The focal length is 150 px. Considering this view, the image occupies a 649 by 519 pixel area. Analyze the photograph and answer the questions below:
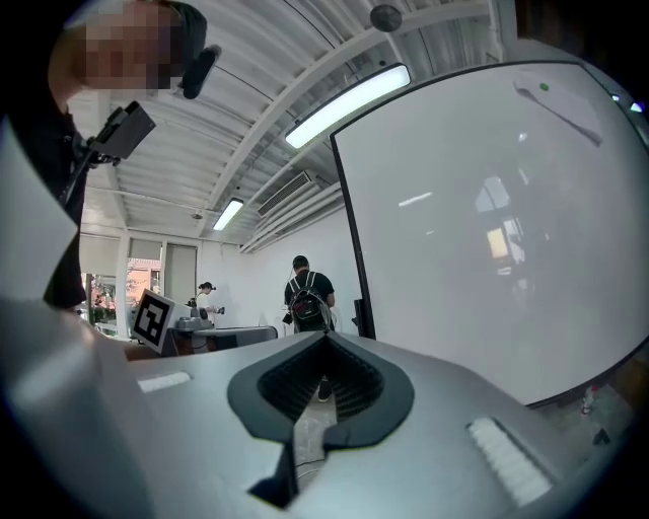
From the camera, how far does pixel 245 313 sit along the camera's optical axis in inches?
146.44

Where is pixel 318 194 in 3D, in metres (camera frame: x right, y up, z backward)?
(-0.119, 0.904, -2.141)

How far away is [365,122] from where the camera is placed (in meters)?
0.39

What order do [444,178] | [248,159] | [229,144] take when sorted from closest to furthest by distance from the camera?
[444,178] → [229,144] → [248,159]

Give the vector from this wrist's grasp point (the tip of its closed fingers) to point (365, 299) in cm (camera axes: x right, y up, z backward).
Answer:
(10.0, -5.3, -25.1)

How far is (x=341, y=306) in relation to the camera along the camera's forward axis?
2.32m

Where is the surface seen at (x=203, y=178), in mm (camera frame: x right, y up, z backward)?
(-1803, 1124, -1728)

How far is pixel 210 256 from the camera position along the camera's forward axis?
3.41m

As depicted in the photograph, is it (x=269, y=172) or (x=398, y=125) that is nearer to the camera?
(x=398, y=125)

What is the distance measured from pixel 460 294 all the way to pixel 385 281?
0.524 feet

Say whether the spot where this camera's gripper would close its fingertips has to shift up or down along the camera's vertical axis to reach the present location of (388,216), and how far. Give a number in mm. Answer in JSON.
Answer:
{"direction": "up", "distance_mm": 146}

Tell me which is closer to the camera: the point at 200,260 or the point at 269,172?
the point at 269,172

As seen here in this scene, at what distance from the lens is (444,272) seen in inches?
10.23

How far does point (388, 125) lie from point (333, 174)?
2.06m

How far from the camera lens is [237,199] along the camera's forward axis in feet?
6.64

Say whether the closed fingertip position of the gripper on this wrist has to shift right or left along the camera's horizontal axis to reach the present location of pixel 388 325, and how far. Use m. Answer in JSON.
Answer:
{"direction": "right", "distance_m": 0.148}

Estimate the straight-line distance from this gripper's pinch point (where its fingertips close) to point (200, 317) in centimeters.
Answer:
19.8

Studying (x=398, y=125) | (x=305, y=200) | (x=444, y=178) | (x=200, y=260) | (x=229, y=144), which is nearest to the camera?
(x=444, y=178)

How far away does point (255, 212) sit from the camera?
2.85 m

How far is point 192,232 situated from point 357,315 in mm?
4225

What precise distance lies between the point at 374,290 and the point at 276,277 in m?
3.35

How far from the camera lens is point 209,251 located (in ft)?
11.19

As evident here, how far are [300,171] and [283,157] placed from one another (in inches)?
14.10

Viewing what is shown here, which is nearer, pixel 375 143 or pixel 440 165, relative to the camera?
pixel 440 165

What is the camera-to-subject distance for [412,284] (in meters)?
0.30

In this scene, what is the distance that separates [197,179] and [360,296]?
296.4 cm

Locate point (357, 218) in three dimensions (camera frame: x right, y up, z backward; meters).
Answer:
(0.080, 0.099, -0.391)
